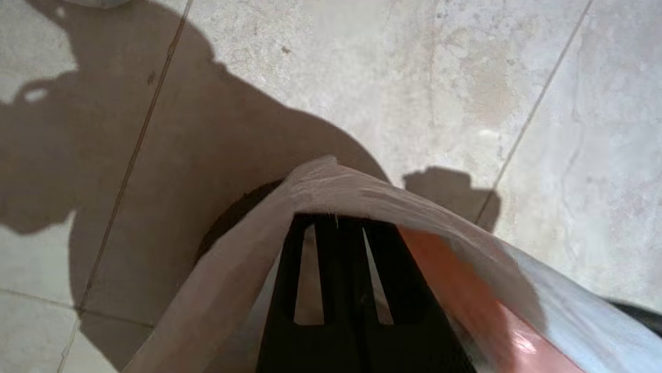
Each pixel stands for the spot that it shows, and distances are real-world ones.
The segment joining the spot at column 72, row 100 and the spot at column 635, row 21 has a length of 0.492 m.
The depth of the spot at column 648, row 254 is 0.548 m.
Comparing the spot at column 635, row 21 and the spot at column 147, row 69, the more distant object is the spot at column 635, row 21.
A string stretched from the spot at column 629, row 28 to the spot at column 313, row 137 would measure 0.314 m.
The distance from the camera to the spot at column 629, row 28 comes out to 0.460 m.
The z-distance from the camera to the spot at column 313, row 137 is 0.387 m.
